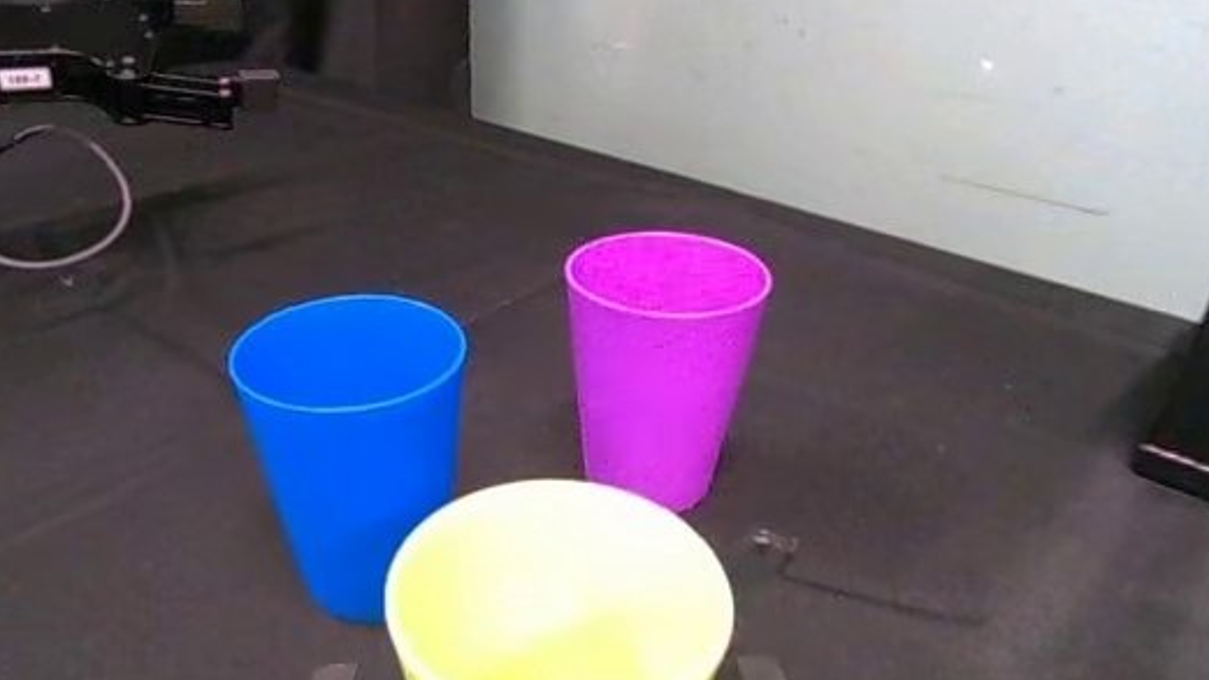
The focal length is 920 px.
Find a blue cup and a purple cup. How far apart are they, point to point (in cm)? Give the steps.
Blue cup: at (346, 384), depth ≈ 28.3 cm
Purple cup: at (655, 395), depth ≈ 27.7 cm
Difference in the image plane ≈ 9.4 cm
Depth difference = 28.3 - 27.7 = 0.6 cm
Straight-line distance = √(difference in the image plane² + depth difference²) = √(9.4² + 0.6²) = 9.4 cm
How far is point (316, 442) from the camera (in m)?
0.227
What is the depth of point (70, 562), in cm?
29.7
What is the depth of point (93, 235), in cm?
52.9
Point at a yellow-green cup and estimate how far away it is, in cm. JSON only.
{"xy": [558, 611], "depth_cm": 19.9}
